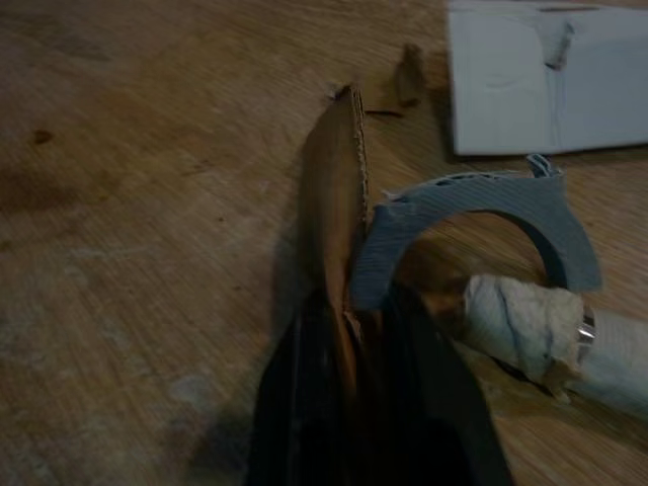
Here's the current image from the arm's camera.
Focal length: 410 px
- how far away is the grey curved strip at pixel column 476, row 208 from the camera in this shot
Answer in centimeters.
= 9.3
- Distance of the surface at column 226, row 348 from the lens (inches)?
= 3.9
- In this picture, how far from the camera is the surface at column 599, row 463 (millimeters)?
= 87
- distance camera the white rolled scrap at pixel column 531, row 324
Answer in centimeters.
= 8.6
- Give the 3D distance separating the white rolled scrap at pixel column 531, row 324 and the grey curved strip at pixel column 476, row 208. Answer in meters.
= 0.027
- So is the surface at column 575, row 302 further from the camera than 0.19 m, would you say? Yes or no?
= No.
